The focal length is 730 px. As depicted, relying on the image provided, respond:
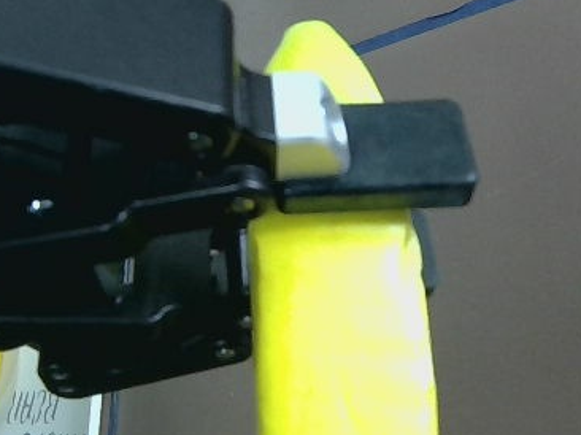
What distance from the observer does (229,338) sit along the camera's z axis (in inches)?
6.75

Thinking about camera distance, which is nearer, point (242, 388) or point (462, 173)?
point (462, 173)

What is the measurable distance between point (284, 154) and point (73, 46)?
0.127 feet

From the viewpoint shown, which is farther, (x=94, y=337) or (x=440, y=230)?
(x=440, y=230)

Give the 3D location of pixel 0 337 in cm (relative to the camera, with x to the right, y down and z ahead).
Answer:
(-6.4, 2.7, 16.2)

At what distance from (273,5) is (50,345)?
450 mm

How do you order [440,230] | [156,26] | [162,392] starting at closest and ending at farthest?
1. [156,26]
2. [440,230]
3. [162,392]

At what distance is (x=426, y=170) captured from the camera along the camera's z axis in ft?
0.430

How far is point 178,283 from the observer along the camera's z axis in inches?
6.42

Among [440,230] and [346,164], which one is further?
[440,230]

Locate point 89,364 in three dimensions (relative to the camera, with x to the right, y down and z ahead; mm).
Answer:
(-48, 35, 175)

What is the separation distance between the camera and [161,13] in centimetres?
12.3

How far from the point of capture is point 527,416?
373 mm

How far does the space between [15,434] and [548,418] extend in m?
0.485

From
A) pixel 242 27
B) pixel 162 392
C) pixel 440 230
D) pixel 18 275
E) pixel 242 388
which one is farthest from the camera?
pixel 242 27

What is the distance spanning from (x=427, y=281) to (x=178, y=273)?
0.056 m

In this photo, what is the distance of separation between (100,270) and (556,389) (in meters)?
0.287

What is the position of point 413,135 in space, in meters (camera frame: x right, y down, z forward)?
(0.022, -0.015, 0.134)

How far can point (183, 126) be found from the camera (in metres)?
0.120

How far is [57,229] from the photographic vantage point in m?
0.138

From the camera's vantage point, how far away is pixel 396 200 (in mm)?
132

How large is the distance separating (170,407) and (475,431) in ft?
0.795

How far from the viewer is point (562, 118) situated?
399 mm
